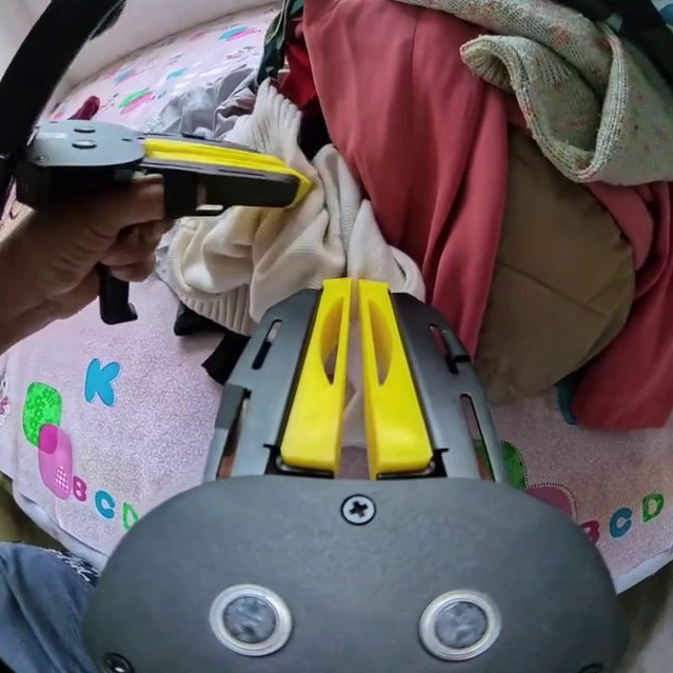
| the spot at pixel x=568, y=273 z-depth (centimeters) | 19 |
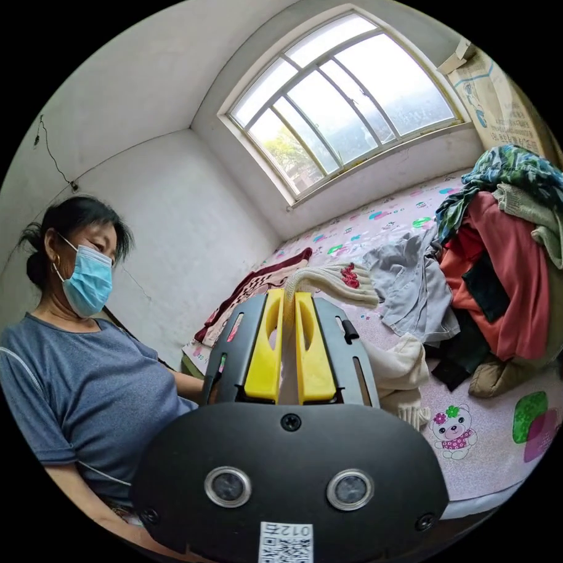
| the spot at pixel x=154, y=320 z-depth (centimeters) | 193 |
